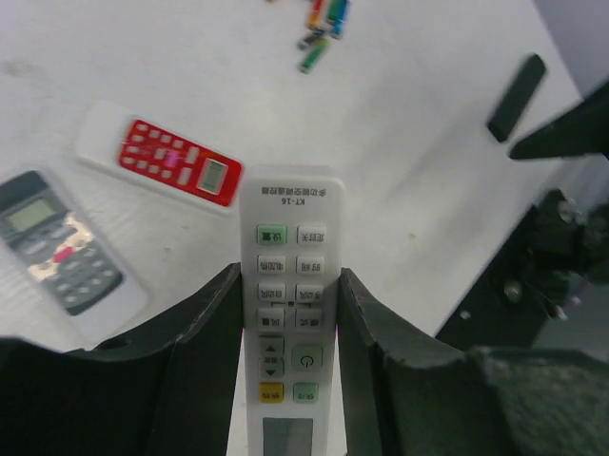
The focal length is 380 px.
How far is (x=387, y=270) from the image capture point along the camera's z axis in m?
0.41

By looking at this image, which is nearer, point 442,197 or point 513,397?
point 513,397

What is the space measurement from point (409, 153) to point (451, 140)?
0.07 meters

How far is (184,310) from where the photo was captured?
0.10 meters

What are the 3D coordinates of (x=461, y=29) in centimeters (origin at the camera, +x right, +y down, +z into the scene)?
(20.6, -26.2, 47.9)

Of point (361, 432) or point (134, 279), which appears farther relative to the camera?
point (134, 279)

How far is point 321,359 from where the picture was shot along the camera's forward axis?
0.14m

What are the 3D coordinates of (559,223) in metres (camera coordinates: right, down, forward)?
(0.334, -0.011, 0.480)

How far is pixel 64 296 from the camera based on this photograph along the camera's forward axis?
0.26 m

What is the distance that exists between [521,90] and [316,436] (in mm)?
537

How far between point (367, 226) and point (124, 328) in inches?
9.77

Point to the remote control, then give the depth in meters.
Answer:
[290,314], 0.138 meters

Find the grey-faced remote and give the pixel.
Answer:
[62, 251]

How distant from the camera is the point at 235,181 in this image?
1.055ft

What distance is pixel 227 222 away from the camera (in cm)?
33.3

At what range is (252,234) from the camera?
12.9 cm

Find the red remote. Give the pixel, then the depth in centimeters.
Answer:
(166, 164), 29.7 centimeters

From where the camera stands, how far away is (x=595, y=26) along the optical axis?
21.55 inches

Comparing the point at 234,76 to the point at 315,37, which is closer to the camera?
the point at 234,76

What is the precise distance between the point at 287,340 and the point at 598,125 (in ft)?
0.77
